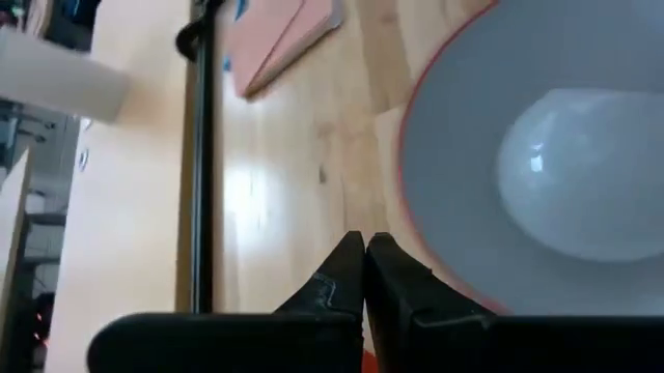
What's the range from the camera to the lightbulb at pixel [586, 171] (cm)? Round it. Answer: about 21 cm
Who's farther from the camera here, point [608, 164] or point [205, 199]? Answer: point [205, 199]
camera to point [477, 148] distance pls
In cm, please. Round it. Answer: about 25 cm
